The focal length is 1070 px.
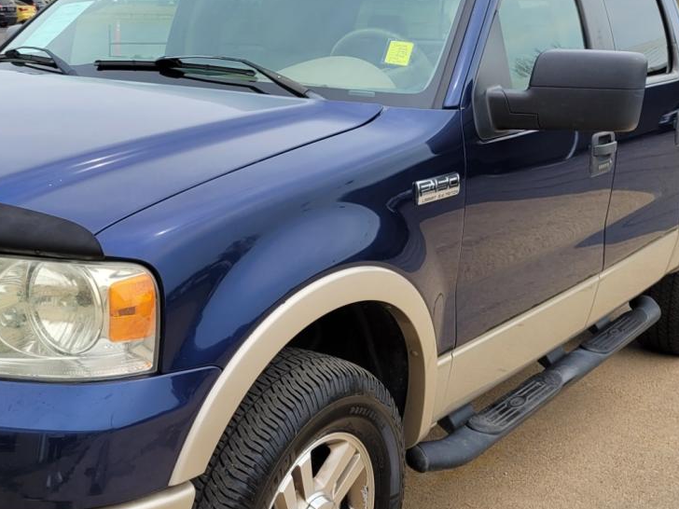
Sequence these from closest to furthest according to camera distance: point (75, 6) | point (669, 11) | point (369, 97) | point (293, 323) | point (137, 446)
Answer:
1. point (137, 446)
2. point (293, 323)
3. point (369, 97)
4. point (75, 6)
5. point (669, 11)

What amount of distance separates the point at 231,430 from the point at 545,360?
2038 millimetres

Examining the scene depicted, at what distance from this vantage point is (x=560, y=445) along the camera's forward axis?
4235mm

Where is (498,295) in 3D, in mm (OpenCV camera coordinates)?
(459, 120, 3207)

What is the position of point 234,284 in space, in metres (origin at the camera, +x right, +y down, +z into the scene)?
(-0.21, 0.06, 2.12)

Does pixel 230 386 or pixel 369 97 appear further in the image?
pixel 369 97

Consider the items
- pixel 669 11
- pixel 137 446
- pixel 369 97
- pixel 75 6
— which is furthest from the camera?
pixel 669 11

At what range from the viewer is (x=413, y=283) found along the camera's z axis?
2707 mm

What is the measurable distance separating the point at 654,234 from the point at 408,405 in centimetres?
189

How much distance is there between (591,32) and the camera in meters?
3.92

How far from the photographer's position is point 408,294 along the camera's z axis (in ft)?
8.79

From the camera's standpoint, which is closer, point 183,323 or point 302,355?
point 183,323

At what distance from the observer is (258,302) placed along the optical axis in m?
2.16

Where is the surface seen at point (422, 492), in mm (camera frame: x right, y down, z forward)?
(282, 823, 3730)

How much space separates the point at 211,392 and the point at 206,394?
1cm

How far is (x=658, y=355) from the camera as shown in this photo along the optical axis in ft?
17.7

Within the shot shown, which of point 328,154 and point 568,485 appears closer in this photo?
point 328,154

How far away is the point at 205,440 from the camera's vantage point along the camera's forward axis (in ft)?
6.71

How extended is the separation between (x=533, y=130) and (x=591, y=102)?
0.21m

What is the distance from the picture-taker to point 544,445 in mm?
4228

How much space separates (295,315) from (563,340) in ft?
5.93

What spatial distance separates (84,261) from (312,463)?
884mm

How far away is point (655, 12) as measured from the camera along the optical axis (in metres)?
4.67
